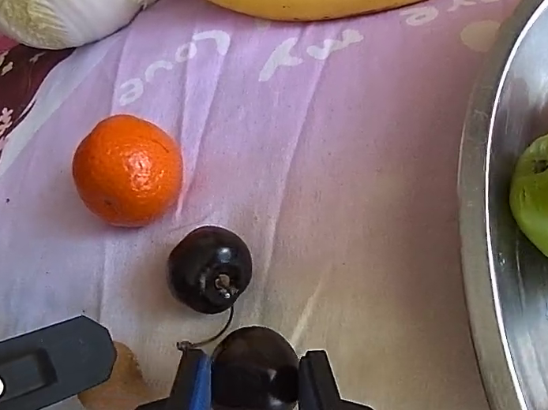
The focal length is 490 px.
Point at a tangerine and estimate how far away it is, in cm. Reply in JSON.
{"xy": [127, 169], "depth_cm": 15.2}
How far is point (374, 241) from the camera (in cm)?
14.2
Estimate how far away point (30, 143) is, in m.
0.220
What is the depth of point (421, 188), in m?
0.142
